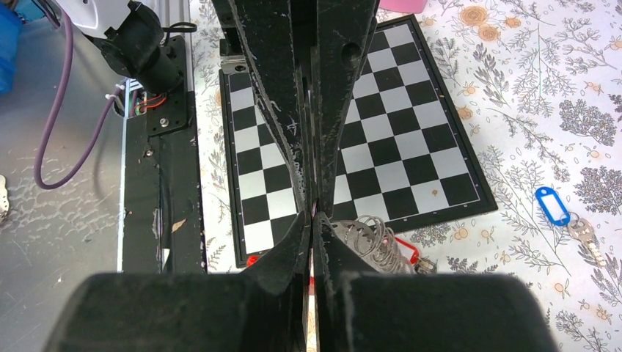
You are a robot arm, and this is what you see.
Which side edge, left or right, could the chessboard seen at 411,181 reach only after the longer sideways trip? Left
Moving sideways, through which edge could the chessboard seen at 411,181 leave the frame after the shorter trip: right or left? Right
